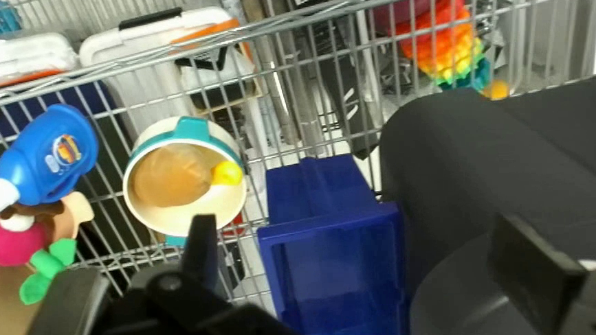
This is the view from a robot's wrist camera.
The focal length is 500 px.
Estimate depth: the spot at (533, 74). In centimetres, please. Format: JSON
Answer: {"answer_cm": 105.9}
Estimate the distance between the camera and the spot at (77, 257). In centimetres, please. Format: JSON
Answer: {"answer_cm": 63.7}
What's the depth of the spot at (300, 45) in this frame, in centimetres? Format: JSON
Answer: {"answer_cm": 105.0}
